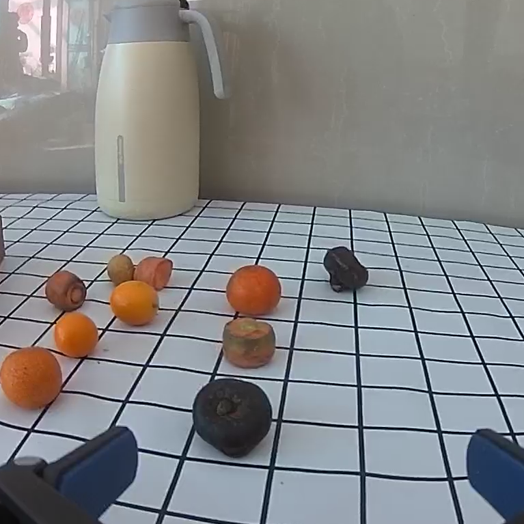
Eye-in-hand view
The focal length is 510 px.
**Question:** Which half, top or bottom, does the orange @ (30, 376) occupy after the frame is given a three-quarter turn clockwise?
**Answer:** bottom

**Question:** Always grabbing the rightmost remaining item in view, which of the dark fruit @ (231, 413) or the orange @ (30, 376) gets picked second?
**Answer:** the orange

